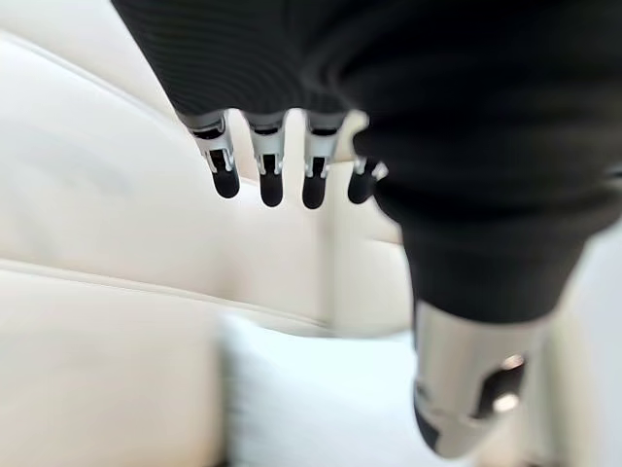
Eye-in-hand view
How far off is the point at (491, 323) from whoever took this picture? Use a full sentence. The point at (491, 323) is at a depth of 6.0cm.
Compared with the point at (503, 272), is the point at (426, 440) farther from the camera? Yep.
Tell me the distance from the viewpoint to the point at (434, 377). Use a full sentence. The distance between the camera and the point at (434, 377) comes out to 7.4cm.
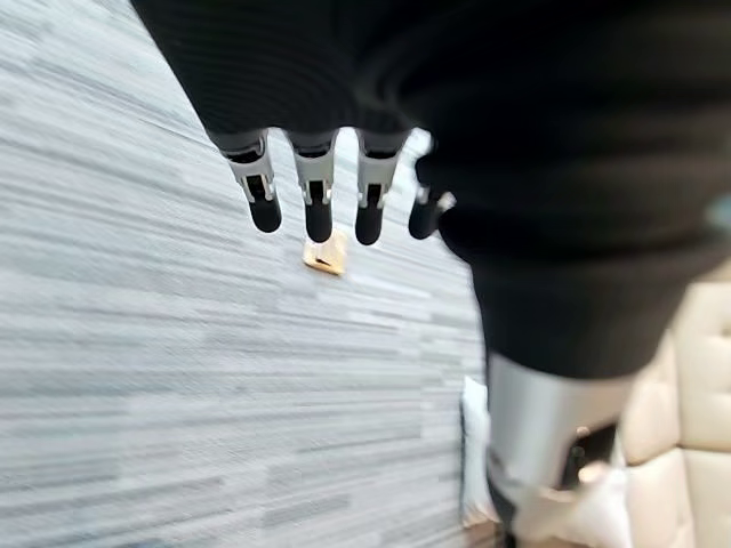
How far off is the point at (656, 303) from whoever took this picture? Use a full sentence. The point at (656, 303) is at a depth of 5.0cm.
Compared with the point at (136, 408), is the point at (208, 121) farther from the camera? Nope.
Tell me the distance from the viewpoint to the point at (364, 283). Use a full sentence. The distance between the camera and the point at (364, 283) comes out to 84.4cm.
